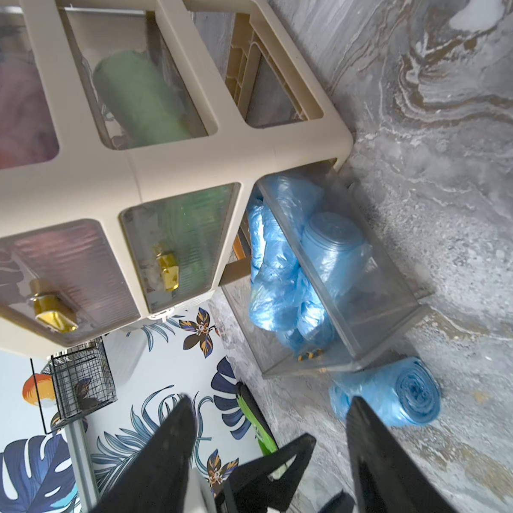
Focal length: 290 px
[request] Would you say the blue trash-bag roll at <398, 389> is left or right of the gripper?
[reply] right
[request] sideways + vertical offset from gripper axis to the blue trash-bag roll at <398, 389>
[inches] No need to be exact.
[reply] right: 3, down: 3
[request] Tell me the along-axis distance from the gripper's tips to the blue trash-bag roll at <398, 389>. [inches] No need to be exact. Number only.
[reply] 3
